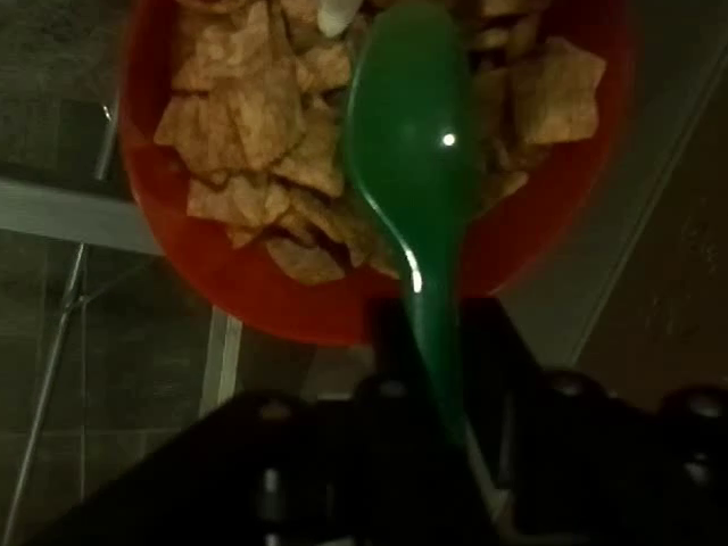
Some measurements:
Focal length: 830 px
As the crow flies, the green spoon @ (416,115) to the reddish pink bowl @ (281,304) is 61 mm.
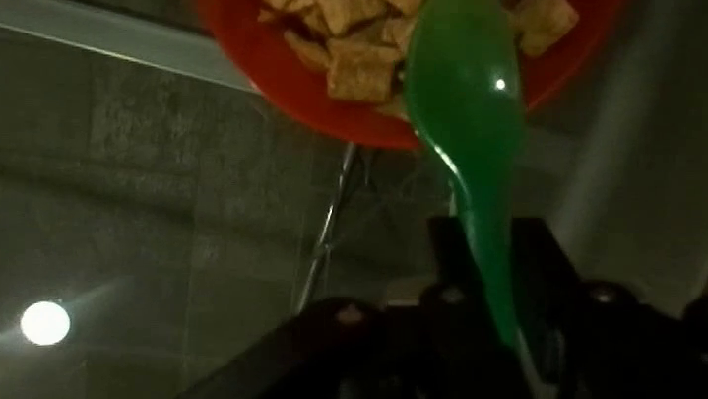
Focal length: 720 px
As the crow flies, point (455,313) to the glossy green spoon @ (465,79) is 66 mm.
